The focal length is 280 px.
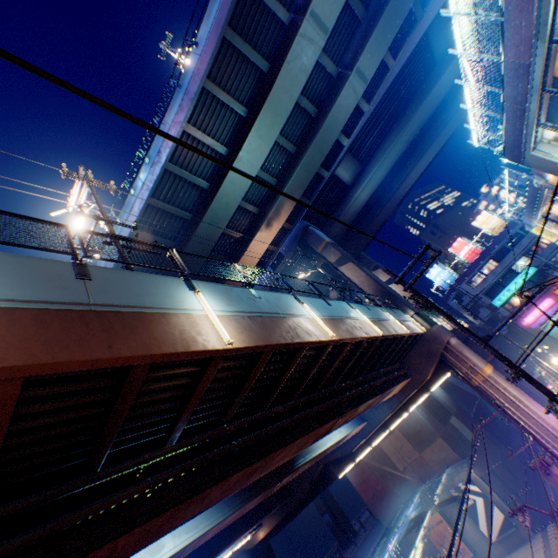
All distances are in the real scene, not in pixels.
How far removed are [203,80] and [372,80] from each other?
49.3 ft

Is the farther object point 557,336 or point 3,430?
point 557,336

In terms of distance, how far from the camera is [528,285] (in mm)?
43188

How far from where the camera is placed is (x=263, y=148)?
19.4 meters

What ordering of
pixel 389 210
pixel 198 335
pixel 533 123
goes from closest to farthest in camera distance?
pixel 198 335 < pixel 533 123 < pixel 389 210

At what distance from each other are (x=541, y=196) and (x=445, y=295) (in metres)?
27.4

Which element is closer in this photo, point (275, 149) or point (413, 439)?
point (275, 149)

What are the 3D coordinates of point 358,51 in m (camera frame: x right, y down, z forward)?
(5.58, -15.87, 19.50)

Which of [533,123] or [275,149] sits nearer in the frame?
[533,123]

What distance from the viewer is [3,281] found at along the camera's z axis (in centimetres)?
442

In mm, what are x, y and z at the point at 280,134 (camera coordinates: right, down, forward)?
(100, -11047, 21359)

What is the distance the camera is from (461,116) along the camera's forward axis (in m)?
33.6

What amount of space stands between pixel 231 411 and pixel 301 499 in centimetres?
2476

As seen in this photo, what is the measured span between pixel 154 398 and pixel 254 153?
17.3 metres

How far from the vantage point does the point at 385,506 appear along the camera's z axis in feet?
101

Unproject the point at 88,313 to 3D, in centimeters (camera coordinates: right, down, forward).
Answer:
(-334, 60, 489)

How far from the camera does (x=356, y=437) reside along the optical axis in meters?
23.8

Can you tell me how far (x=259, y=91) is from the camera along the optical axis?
59.1 feet

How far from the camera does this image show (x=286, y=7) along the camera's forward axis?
1633 centimetres

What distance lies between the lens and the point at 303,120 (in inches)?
858

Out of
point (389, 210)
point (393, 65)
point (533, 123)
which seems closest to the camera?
point (533, 123)

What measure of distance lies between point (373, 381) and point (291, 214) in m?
17.0

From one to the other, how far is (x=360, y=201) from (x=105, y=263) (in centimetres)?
2643
